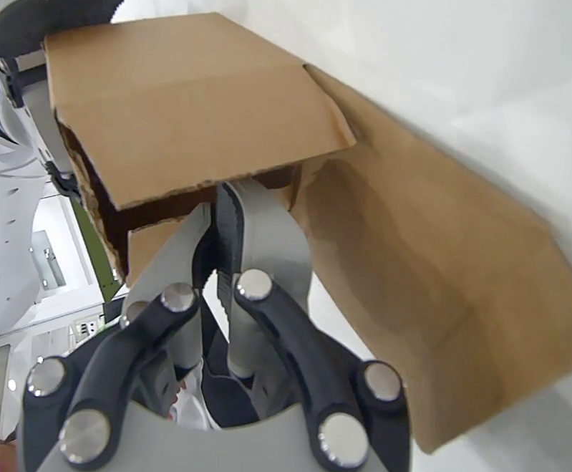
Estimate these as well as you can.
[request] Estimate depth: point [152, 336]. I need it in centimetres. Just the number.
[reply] 7.5
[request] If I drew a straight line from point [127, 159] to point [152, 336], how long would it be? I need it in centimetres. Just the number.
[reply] 4.3
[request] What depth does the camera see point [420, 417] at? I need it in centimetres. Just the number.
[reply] 11.7
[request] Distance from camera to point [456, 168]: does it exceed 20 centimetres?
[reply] no
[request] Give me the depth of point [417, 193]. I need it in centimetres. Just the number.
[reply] 9.0
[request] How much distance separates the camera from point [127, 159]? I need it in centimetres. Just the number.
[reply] 8.0
